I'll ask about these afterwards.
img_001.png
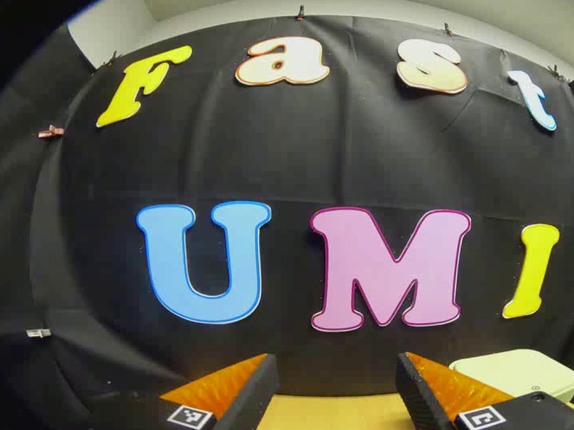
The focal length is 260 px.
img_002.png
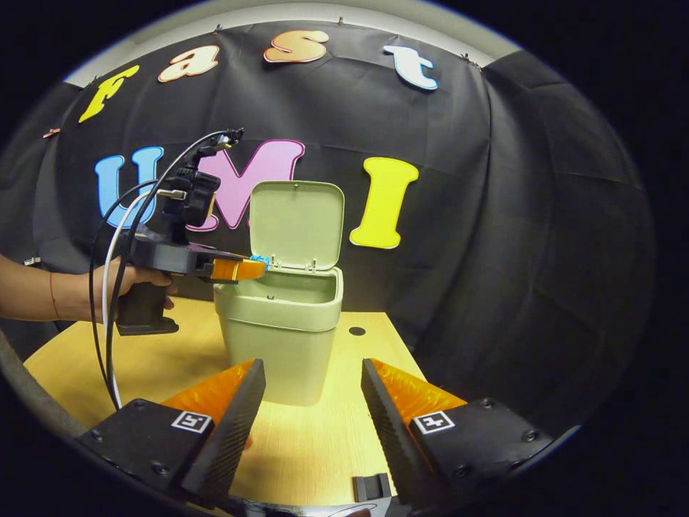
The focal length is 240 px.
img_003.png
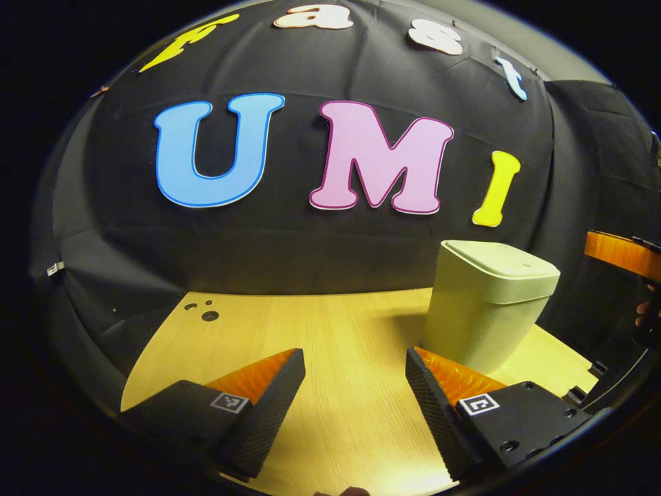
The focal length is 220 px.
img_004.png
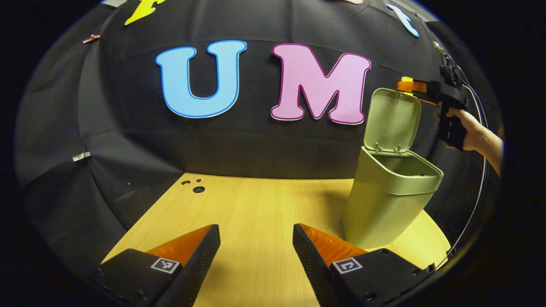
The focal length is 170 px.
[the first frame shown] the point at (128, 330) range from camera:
55.0cm.
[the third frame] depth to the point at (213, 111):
34.0cm.
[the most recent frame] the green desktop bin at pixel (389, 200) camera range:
27.0cm.
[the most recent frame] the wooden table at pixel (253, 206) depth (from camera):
55.9cm.
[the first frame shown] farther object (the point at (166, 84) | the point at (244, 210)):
The point at (166, 84).
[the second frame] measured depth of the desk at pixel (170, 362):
38.0cm.
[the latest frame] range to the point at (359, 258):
6.9cm.
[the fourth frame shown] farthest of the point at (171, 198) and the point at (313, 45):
The point at (171, 198).
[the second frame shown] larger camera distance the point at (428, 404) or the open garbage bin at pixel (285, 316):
The open garbage bin at pixel (285, 316).
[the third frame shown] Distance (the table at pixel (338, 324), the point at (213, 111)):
66.6cm.
